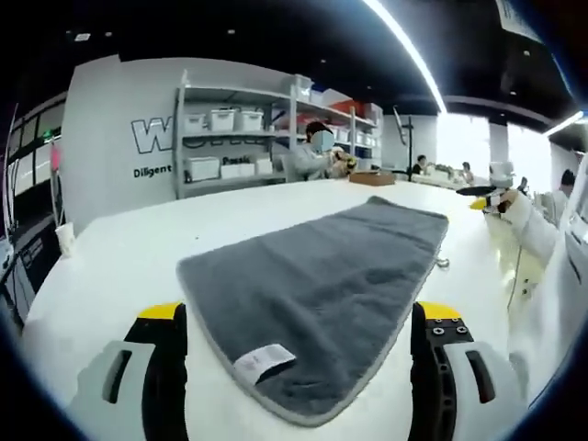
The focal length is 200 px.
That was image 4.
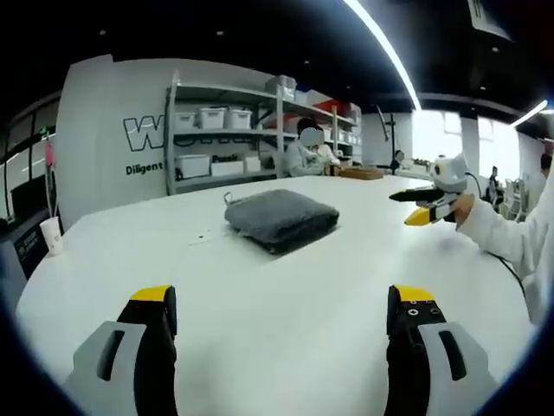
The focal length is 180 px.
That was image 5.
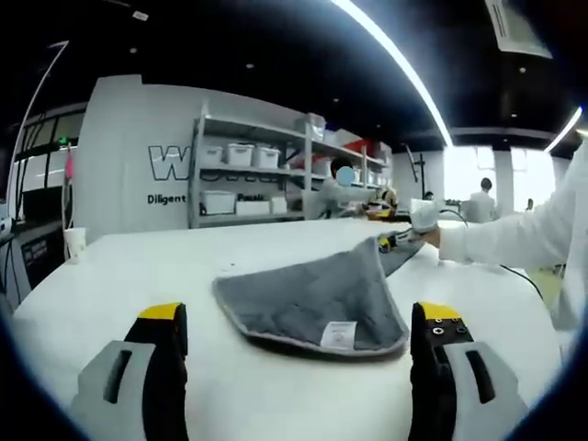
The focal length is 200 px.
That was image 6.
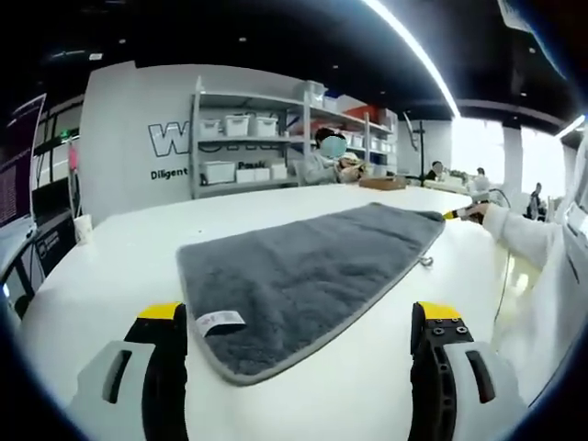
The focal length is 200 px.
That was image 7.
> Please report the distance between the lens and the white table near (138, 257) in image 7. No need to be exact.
~0.3 meters
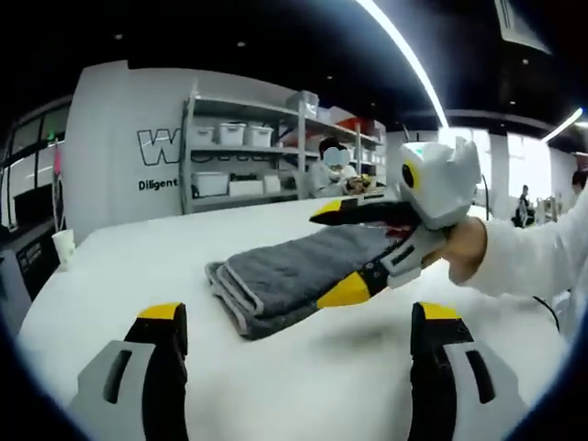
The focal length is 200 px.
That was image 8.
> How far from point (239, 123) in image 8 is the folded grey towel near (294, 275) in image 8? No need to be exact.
~2.9 meters
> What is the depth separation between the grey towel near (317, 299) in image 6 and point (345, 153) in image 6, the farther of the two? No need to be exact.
~3.2 meters
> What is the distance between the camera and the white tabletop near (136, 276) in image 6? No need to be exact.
~0.3 meters
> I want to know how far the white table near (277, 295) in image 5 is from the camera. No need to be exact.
~0.2 meters
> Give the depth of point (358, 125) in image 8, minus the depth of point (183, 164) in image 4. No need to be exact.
1.4 meters
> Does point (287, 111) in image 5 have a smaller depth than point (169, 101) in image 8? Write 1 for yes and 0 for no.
0
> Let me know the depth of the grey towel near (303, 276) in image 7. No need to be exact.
~0.3 meters
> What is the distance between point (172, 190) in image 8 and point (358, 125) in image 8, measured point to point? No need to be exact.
~3.5 meters
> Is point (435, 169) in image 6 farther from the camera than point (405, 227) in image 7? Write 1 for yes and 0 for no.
1
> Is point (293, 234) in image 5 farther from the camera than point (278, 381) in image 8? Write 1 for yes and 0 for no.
1
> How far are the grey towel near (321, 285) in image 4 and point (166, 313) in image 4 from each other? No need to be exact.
~0.2 meters
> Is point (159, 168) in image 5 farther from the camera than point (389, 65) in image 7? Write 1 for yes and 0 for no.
0
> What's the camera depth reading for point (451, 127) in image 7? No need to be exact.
~4.0 meters
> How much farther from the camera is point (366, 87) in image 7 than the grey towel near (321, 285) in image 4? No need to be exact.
3.1 meters
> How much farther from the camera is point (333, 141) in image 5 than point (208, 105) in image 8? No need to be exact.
1.7 meters
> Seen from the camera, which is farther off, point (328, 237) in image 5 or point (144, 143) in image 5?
Point (144, 143) in image 5
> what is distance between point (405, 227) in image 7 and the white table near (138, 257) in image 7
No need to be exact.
~0.7 meters
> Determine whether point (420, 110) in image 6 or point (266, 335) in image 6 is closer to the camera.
Point (266, 335) in image 6
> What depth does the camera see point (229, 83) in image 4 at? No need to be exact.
~2.3 meters
